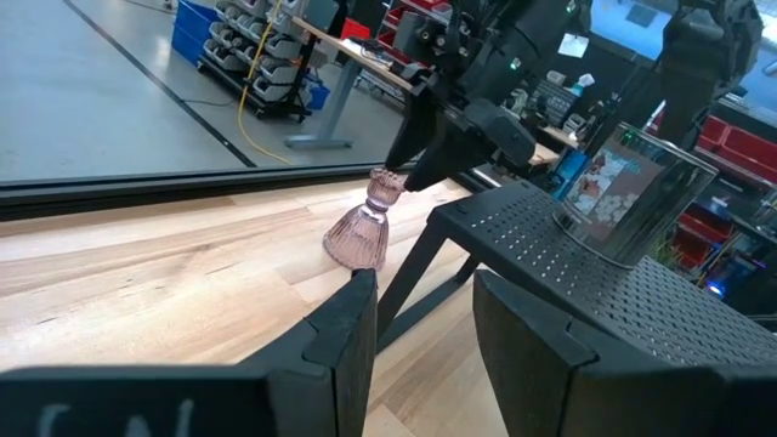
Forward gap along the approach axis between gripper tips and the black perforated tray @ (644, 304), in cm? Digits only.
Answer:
12.1
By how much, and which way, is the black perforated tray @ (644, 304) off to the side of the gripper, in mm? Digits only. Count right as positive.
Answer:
+151
